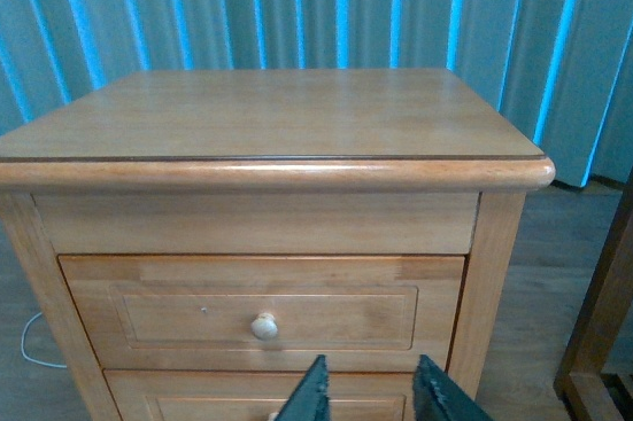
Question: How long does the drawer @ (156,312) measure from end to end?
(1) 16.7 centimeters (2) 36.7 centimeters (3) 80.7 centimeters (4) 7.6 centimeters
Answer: (2)

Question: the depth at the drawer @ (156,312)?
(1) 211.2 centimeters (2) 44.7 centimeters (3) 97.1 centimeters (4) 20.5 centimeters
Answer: (2)

